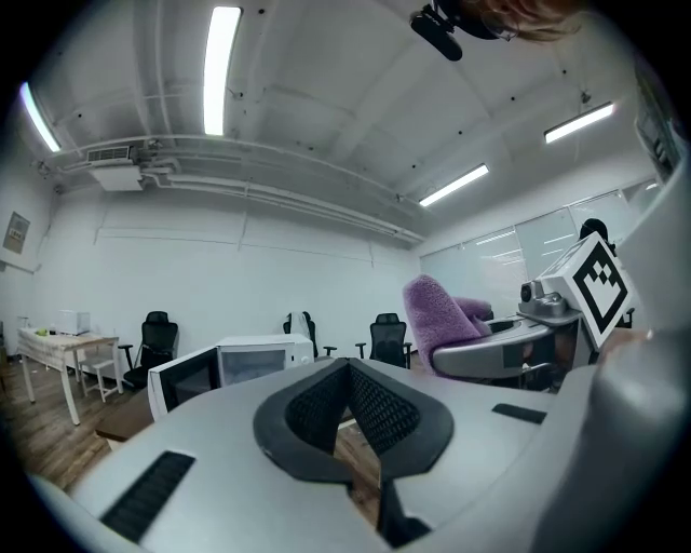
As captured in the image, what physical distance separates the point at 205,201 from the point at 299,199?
157.7 centimetres

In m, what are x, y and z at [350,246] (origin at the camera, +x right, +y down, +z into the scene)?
(0.102, -0.641, 3.242)

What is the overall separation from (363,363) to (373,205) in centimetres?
371.7

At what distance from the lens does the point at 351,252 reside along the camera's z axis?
322.2 centimetres

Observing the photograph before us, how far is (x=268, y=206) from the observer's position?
253.6 cm

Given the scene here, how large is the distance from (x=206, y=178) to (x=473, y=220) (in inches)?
184.28

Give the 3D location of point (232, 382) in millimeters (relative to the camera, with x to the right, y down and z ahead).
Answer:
(-564, 524, 640)

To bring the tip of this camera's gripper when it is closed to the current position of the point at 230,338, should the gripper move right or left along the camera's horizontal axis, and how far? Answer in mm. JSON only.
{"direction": "left", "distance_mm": 616}

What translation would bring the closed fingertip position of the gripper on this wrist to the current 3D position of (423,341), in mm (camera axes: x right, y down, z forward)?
(65, 6, 28)

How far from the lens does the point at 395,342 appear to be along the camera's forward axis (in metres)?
2.189

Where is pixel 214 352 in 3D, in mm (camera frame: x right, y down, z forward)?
(-524, 297, 518)

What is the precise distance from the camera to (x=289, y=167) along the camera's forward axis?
2.203 meters

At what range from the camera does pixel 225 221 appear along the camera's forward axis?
213.6cm

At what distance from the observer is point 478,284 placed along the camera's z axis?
2.734m

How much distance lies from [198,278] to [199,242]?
537 millimetres

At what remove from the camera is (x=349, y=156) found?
2552 millimetres

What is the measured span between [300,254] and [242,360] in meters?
2.088

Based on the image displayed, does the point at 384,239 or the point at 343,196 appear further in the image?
the point at 384,239

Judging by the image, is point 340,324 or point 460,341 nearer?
point 460,341

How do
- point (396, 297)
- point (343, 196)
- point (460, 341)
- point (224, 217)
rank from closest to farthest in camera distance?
point (460, 341)
point (224, 217)
point (343, 196)
point (396, 297)

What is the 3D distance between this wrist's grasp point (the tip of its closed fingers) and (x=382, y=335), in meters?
2.346

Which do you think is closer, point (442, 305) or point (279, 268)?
point (442, 305)

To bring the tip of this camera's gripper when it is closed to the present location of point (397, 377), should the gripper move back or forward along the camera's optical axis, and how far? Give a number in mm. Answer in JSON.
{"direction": "back", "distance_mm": 28}

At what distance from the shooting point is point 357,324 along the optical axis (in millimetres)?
2945

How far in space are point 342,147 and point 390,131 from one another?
844mm

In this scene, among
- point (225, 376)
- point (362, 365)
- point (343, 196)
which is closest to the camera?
point (362, 365)

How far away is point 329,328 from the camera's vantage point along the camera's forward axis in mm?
2658
